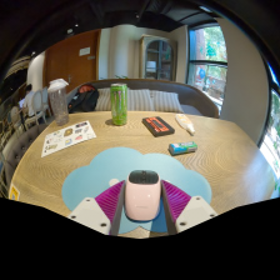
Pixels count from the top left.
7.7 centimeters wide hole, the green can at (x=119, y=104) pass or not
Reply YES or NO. YES
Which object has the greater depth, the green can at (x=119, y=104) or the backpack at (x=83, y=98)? The backpack lies farther out.
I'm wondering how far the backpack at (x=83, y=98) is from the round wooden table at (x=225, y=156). Around 139.3 centimeters.
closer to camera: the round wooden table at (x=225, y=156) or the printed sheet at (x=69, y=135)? The round wooden table is the nearer one.
